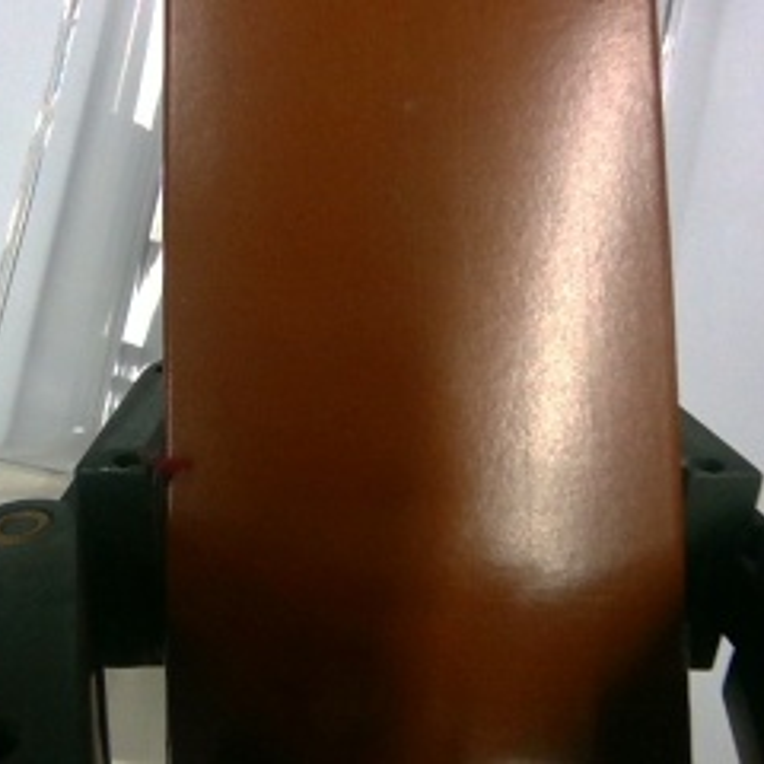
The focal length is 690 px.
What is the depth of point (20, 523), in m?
0.07
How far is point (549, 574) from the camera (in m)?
0.07
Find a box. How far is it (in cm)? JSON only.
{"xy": [418, 364], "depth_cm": 7.4}
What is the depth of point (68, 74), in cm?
26.1
